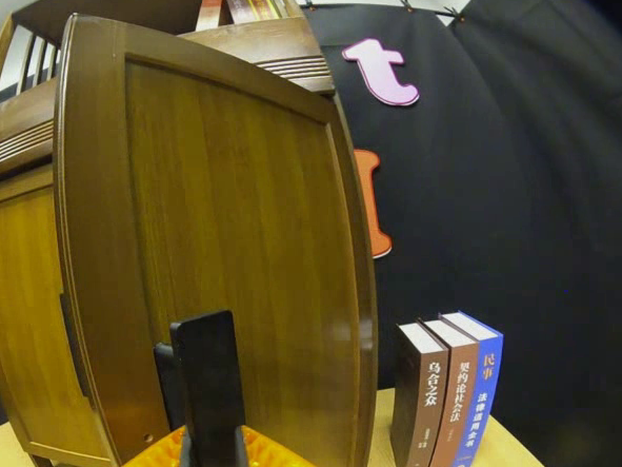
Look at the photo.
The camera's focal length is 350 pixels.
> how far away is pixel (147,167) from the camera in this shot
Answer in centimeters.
17.2 cm
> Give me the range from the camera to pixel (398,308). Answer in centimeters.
89.3 cm
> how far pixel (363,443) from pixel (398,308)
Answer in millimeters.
558 mm
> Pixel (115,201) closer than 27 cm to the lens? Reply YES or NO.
YES
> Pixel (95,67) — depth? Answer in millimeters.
143 mm
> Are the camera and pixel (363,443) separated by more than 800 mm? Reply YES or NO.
NO
